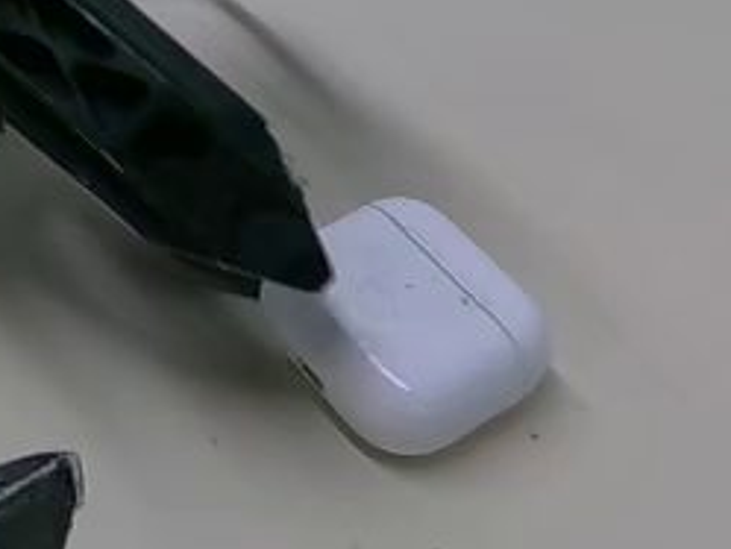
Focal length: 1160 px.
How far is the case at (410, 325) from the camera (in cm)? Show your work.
Real size ≈ 4.5 cm
Edge pixels: (329, 407), (483, 253)
Size in pixels = sqrt((483 - 329)^2 + (407 - 253)^2) = 218 px
Distance from the camera = focal length * real size / size in pixels = 1160 * 4.5 / 218 = 23.9 cm
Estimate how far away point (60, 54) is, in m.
0.191
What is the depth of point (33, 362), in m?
0.236
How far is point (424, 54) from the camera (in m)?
0.311
